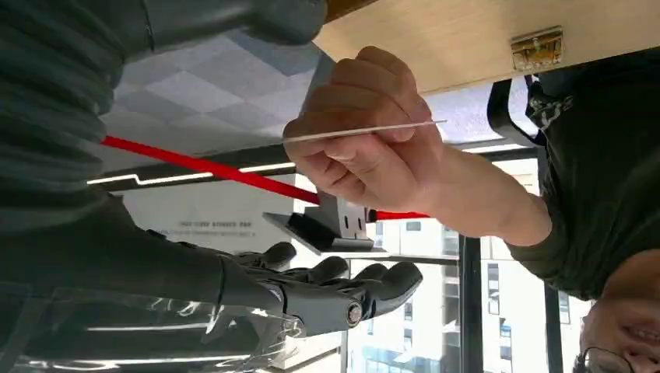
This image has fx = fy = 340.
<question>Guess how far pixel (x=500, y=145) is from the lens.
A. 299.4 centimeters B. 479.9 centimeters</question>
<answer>A</answer>
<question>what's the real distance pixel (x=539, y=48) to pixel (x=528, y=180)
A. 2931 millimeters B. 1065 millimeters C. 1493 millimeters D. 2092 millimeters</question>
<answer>A</answer>
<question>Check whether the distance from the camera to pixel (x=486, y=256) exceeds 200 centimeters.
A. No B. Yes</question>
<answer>B</answer>
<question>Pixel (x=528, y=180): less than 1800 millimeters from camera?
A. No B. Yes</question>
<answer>A</answer>
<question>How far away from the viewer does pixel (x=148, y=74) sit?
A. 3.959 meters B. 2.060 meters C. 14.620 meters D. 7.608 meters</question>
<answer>B</answer>
